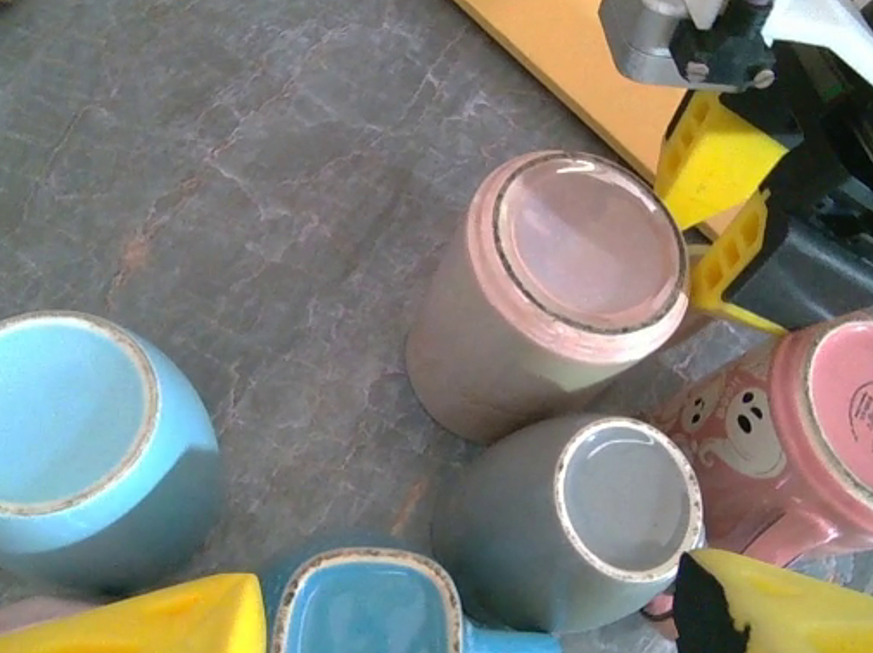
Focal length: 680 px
Which of the blue square mug seen at (367, 646) or the light-blue mug seen at (44, 446) would a wiper moving upward from the image's bottom border reach sooner?
=> The blue square mug
Is the list [the grey mug seen at (605, 515), the blue square mug seen at (367, 646)] already sorted by image x from largest to smallest, with x growing rightward?
=> Yes
To bring the light-blue mug seen at (44, 446) toward the grey mug seen at (605, 515), should the gripper drag it rightward in the image?
=> Yes
From the camera's view, which of left or right makes the statement 'the light-blue mug seen at (44, 446) lies to the ___ of the blue square mug seen at (367, 646)' true?
=> Left
